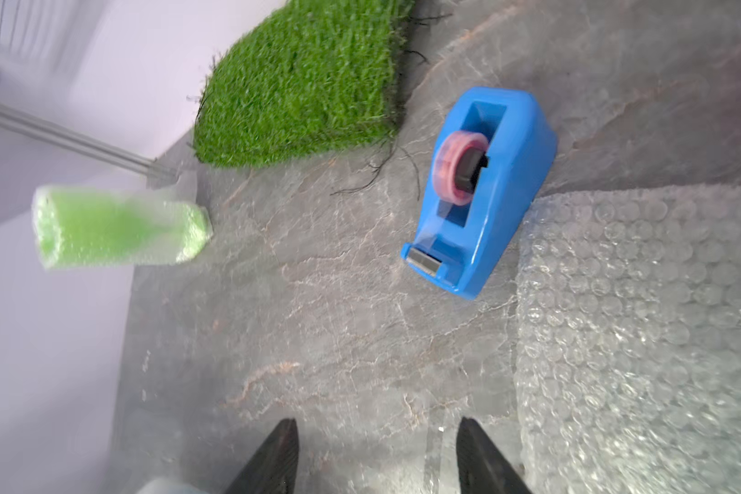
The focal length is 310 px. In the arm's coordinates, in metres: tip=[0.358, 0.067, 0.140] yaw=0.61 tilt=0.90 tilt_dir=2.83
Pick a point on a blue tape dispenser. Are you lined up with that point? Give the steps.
Blue tape dispenser: at (494, 152)
Where the gripper would land if lowered vertically: (499, 388)
Gap right in the image ≈ 0.021 m
Gap up in the image ≈ 0.124 m
Image right, in the arm's axes = (cos(yaw), sin(yaw)) = (cos(0.61), sin(0.61)) = (0.820, 0.573)
Image up, in the arm's axes = (-sin(yaw), cos(yaw)) = (-0.573, 0.820)
Move = gap right × image right + gap up × image up = 0.021 × (0.820, 0.573) + 0.124 × (-0.573, 0.820) = (-0.054, 0.114) m
Goal = tip + move = (0.358, 0.067) + (-0.054, 0.114) = (0.304, 0.181) m
Length of the move = √((-0.054)² + 0.114²) = 0.126 m
Lined up (within 0.02 m)? 0.126 ≥ 0.02, so no
